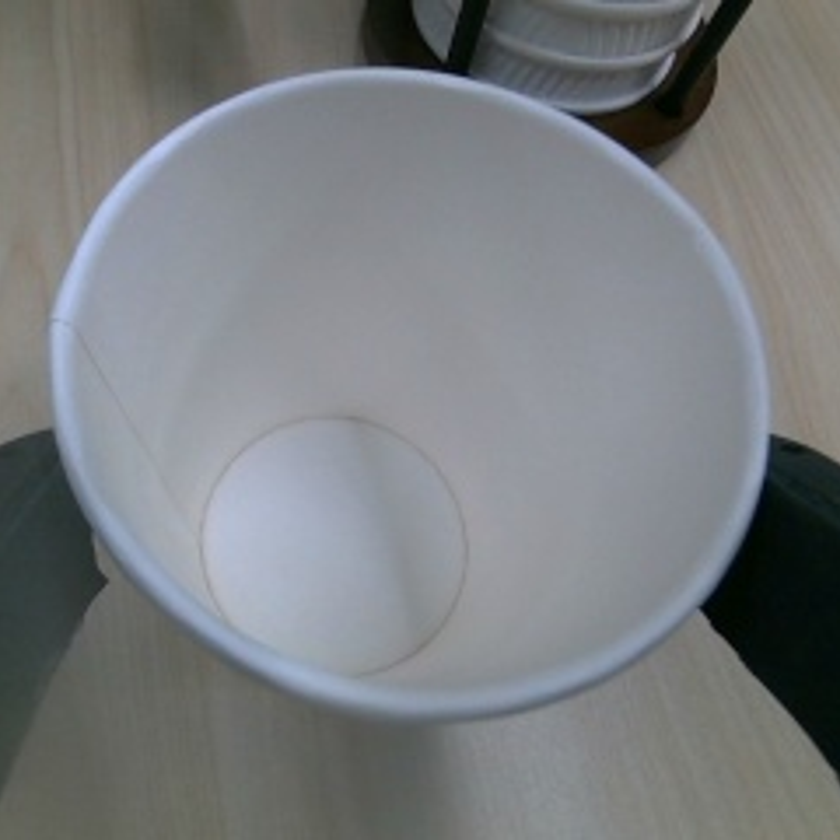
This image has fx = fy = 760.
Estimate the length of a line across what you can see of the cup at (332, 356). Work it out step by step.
Actual size ≈ 7.2 cm
Edges: (85, 233), (730, 555)
Apparent size = sqrt((730 - 85)^2 + (555 - 233)^2) = 721 px
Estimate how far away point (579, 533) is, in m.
0.10
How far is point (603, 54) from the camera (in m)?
0.19
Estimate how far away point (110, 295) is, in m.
0.08
